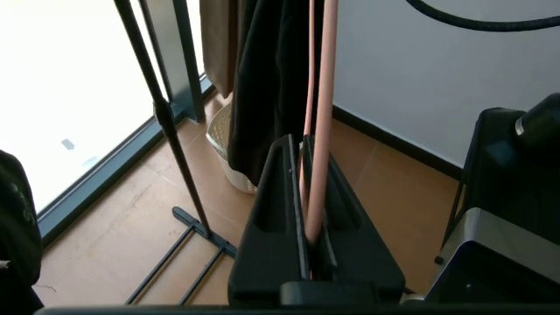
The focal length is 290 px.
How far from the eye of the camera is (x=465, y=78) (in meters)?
1.143

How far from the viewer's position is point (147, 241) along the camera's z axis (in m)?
1.210

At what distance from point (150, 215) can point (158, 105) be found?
0.910 m

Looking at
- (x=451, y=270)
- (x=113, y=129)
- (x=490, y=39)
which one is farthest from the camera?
(x=113, y=129)

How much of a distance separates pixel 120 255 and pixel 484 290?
124.7 centimetres

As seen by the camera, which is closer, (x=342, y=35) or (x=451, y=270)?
(x=451, y=270)

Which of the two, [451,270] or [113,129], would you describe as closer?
[451,270]

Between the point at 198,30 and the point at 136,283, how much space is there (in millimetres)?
1139

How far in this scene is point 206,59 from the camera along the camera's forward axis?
146.6 centimetres

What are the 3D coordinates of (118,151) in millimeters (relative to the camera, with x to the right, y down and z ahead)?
(-778, -28, 1385)

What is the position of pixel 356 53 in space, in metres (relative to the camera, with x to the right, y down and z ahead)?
(0.366, -0.485, 1.329)

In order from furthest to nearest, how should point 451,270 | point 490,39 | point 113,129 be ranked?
point 113,129, point 490,39, point 451,270

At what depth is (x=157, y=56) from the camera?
1.295 meters

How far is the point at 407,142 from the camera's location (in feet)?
5.020

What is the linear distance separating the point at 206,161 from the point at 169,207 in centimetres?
29.9

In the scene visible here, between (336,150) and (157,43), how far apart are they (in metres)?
1.006

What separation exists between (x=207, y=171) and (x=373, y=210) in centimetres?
83.8

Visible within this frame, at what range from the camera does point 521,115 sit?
454 millimetres

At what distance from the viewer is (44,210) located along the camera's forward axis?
1.196 metres

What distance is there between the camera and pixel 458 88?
118.7cm

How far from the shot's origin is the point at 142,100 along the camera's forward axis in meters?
1.499

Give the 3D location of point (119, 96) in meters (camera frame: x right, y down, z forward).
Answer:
(-0.783, -0.301, 1.401)
